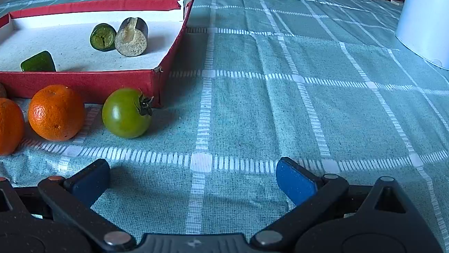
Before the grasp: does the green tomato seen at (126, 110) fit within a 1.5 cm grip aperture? no
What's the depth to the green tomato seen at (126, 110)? 16 cm.
